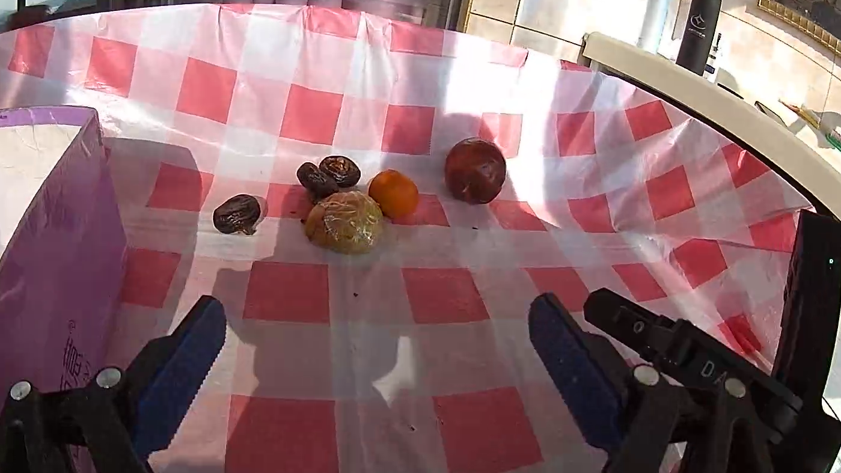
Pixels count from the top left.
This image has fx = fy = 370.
[request] Does the plastic-wrapped yellow fruit near x=344, y=221 fit in 90 millimetres of space side to side?
[reply] Yes.
